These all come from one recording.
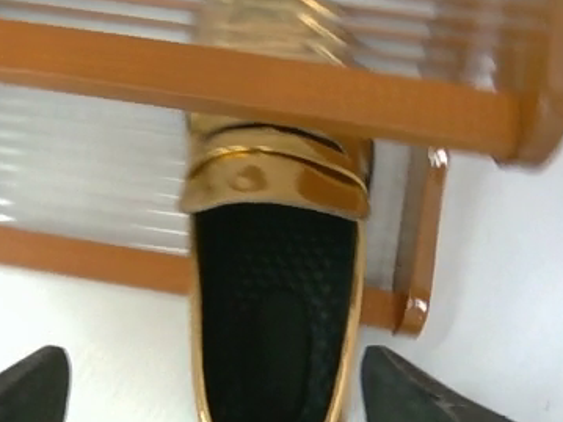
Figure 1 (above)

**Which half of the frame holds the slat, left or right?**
left

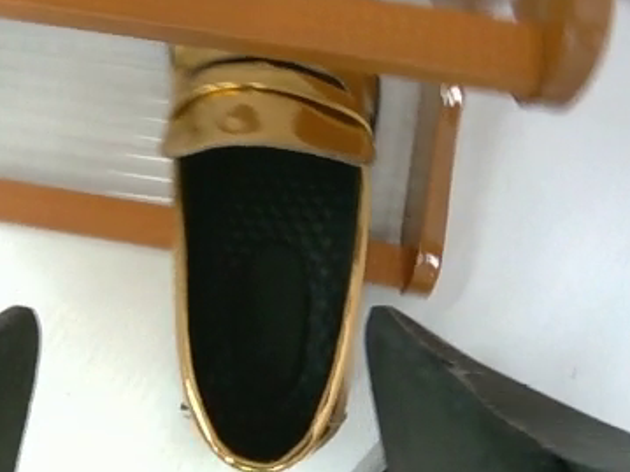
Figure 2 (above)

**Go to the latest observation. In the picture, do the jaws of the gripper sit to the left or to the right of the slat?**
right

